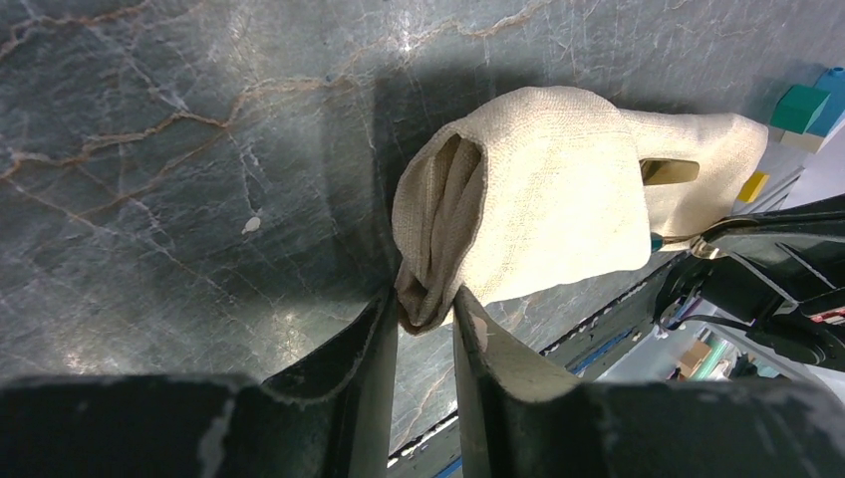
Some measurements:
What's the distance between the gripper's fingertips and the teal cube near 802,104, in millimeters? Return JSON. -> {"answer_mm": 381}
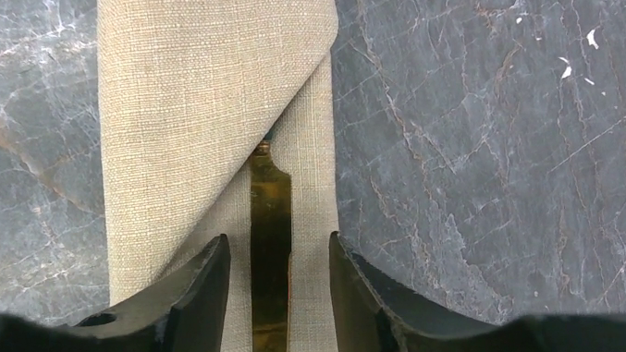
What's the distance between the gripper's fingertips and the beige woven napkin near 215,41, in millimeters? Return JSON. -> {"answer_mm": 75}
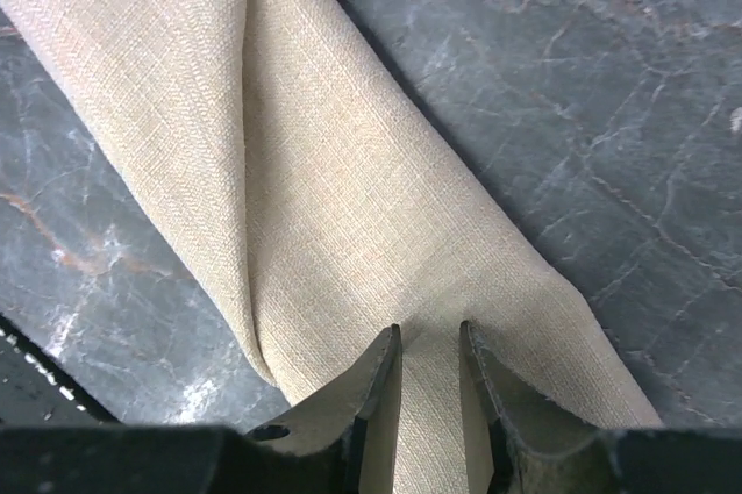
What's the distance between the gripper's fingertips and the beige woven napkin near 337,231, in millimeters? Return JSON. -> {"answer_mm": 42}
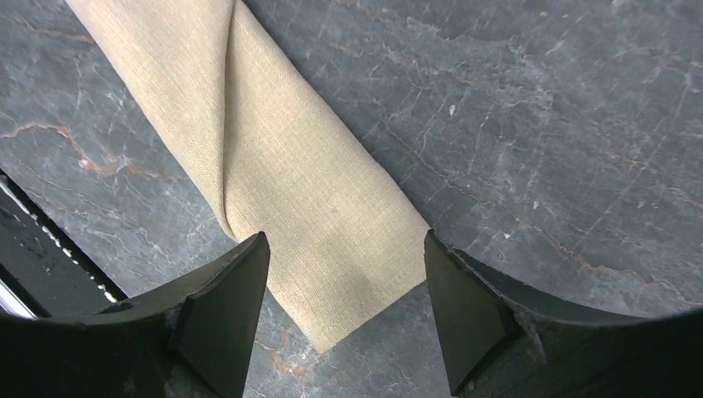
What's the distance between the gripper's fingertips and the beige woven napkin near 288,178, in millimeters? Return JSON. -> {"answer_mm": 70}
